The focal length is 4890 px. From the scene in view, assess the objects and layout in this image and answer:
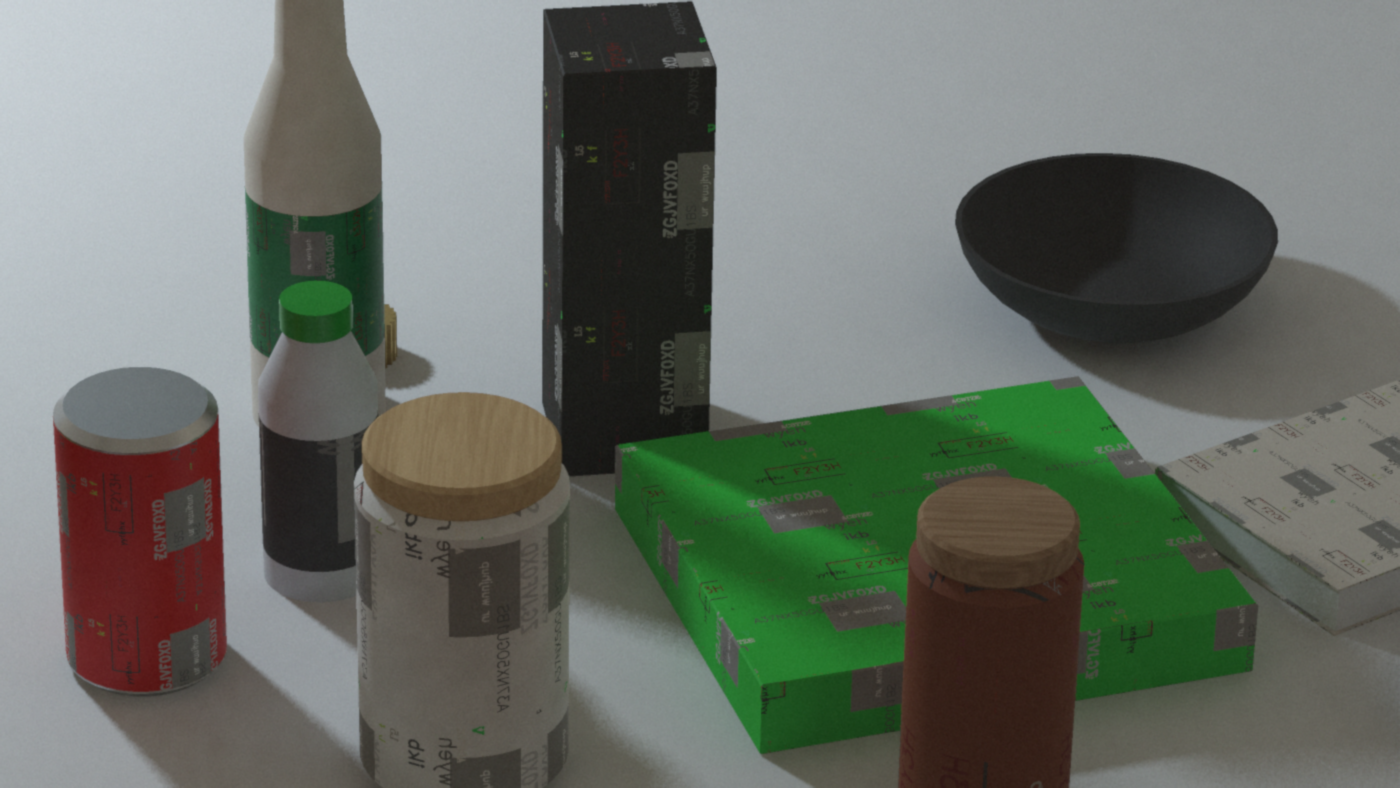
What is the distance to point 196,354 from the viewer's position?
2243 mm

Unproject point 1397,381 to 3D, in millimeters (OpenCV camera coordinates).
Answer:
(313, -6, 2195)

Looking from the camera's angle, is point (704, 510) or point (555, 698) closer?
point (555, 698)

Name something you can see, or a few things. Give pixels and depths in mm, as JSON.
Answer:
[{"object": "jar", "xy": [991, 638], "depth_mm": 1845}, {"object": "can", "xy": [140, 530], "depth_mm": 1953}]

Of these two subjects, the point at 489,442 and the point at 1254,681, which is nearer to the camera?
the point at 489,442

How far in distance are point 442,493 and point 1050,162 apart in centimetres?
56.9

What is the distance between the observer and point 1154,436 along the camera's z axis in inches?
86.39

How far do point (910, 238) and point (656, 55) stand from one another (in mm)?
313

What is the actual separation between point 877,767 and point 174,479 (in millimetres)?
304

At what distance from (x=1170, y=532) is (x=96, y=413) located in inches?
17.88

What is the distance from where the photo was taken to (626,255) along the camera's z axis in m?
2.103

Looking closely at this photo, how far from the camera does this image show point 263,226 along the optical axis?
2.129 m

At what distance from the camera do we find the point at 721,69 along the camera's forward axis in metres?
2.509

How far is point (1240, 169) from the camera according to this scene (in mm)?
2423

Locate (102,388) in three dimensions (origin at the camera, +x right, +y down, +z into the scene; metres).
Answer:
(-0.241, -0.002, 1.971)

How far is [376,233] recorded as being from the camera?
214.3cm

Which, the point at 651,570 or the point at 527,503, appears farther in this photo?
the point at 651,570

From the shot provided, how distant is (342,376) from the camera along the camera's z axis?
2.018 m
